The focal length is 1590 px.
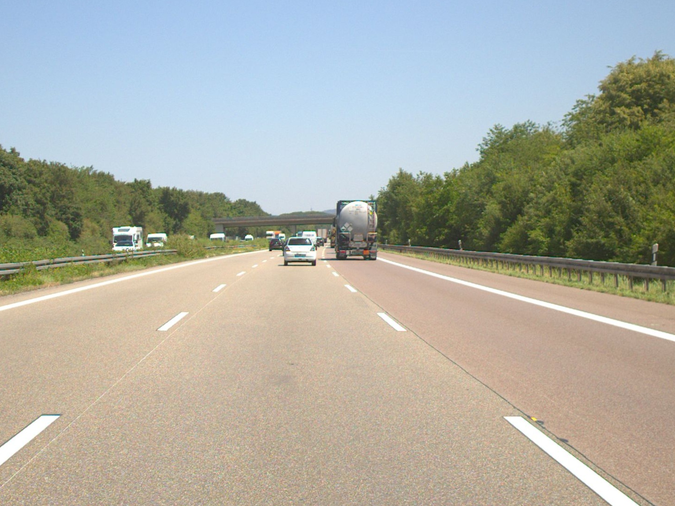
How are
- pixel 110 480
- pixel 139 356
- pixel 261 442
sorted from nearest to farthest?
pixel 110 480 → pixel 261 442 → pixel 139 356

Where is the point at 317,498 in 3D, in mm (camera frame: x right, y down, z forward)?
(-111, 1396, 9138)

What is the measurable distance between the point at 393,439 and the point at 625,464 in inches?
76.9

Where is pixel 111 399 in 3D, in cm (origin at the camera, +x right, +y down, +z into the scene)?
(-206, 133, 1449)

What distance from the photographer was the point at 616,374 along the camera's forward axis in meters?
17.5

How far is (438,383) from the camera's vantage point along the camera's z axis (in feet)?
53.3

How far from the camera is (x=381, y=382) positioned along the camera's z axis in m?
16.4

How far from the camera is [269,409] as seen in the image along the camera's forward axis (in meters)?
13.7

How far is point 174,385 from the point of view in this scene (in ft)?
51.9

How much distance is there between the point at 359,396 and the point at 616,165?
66194 millimetres

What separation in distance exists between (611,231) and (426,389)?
55.1 m

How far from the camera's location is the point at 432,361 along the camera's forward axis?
19064 mm

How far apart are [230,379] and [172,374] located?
81 cm

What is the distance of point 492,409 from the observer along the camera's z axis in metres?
13.9

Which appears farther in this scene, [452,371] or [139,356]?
[139,356]

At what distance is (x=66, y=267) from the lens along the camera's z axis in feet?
178

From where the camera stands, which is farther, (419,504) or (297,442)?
(297,442)

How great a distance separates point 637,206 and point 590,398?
2202 inches

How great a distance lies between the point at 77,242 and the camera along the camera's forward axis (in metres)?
58.9

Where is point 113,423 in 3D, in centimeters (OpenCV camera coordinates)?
(-176, 134, 1253)

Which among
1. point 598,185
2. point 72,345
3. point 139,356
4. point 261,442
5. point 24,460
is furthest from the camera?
point 598,185

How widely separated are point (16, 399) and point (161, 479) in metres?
4.97

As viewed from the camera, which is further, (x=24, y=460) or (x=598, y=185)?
(x=598, y=185)
